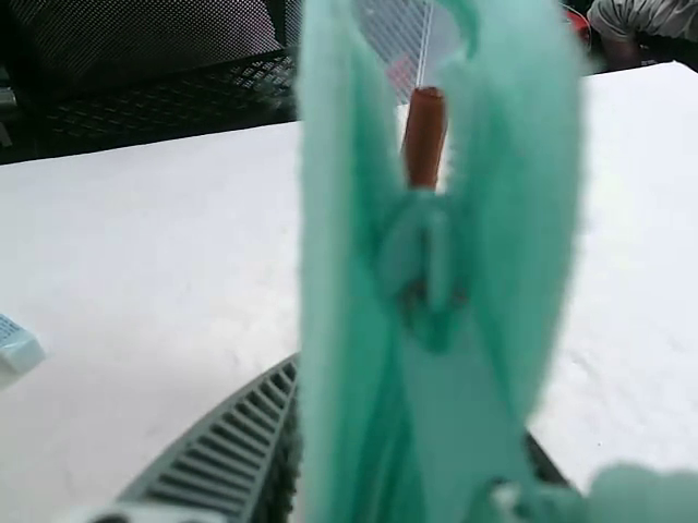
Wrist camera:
Prompt: Could you check which is nearer to the camera, the spot at pixel (69, 335) or the spot at pixel (665, 267)?
[A] the spot at pixel (665, 267)
[B] the spot at pixel (69, 335)
Response: [B] the spot at pixel (69, 335)

Prompt: Tell me: the spot at pixel (223, 341) or the spot at pixel (601, 276), which is nearer the camera?
[A] the spot at pixel (601, 276)
[B] the spot at pixel (223, 341)
Response: [B] the spot at pixel (223, 341)

Prompt: Farther one, the spot at pixel (242, 239) or the spot at pixel (274, 423)?
[A] the spot at pixel (274, 423)
[B] the spot at pixel (242, 239)
Response: [B] the spot at pixel (242, 239)

Prompt: For this image, is the spot at pixel (93, 231) less than 700mm away from the camera?
[A] Yes
[B] No
Response: [A] Yes

Prompt: Estimate, in the real 3D scene, the distance from the spot at pixel (242, 239) to the spot at pixel (601, 276).
[A] 153mm
[B] 396mm
[C] 246mm
[D] 636mm
Response: [C] 246mm

Prompt: Find the distance between the spot at pixel (93, 231) and the spot at pixel (274, 423).
[A] 85mm
[B] 295mm
[C] 195mm
[D] 129mm
Response: [B] 295mm

Prompt: Say how far the spot at pixel (69, 335) is from the spot at pixel (223, 341).
[A] 55mm
[B] 35mm
[C] 86mm
[D] 23mm
Response: [C] 86mm

